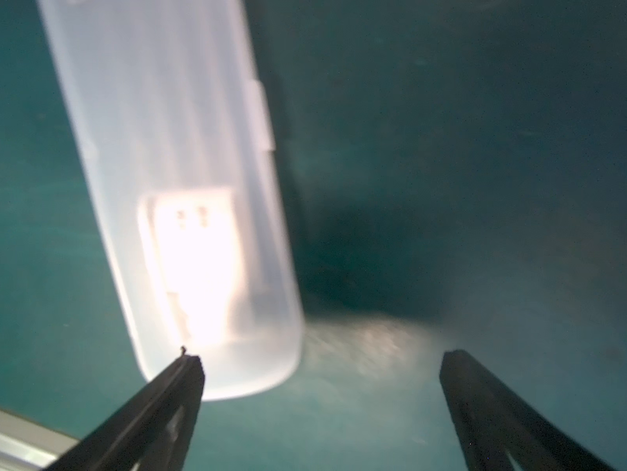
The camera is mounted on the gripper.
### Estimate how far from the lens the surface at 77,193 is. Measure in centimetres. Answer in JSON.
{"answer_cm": 12.7}

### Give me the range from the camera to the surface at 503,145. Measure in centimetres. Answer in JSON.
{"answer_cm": 11.6}

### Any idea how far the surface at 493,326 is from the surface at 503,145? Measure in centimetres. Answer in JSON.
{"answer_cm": 7.9}

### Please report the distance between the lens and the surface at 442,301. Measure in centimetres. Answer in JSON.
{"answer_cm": 12.7}

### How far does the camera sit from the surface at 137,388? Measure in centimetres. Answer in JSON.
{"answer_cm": 14.1}

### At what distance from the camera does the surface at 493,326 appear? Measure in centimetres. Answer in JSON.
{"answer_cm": 12.7}

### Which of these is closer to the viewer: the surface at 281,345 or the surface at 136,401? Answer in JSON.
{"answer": "surface at 136,401"}

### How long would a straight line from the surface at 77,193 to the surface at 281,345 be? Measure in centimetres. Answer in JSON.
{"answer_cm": 12.0}

